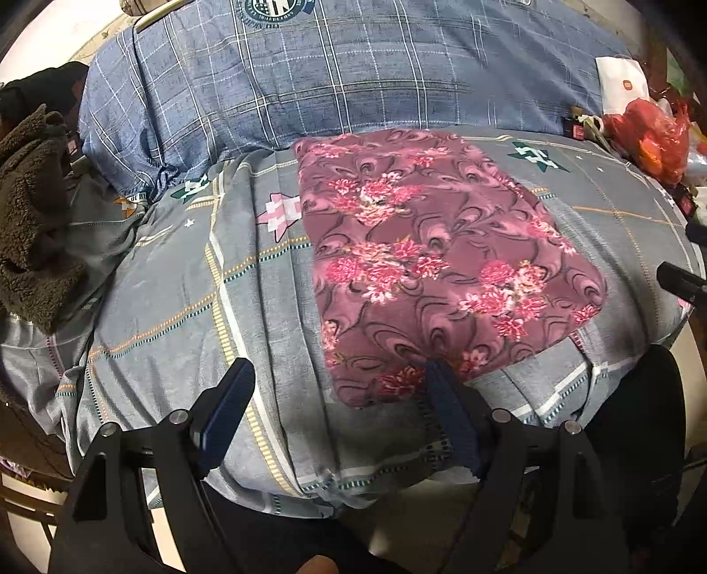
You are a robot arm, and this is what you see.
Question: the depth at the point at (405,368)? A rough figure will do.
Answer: The camera is separated from the point at (405,368) by 0.15 m.

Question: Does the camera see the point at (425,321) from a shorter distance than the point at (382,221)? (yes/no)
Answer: Yes

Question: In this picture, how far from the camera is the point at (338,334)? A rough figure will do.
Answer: The distance from the camera to the point at (338,334) comes out to 0.16 m.

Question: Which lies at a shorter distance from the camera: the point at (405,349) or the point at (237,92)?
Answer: Comparing how far the point at (405,349) and the point at (237,92) are from the camera, the nearer is the point at (405,349).

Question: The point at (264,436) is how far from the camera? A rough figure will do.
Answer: The point at (264,436) has a depth from the camera of 0.16 m.

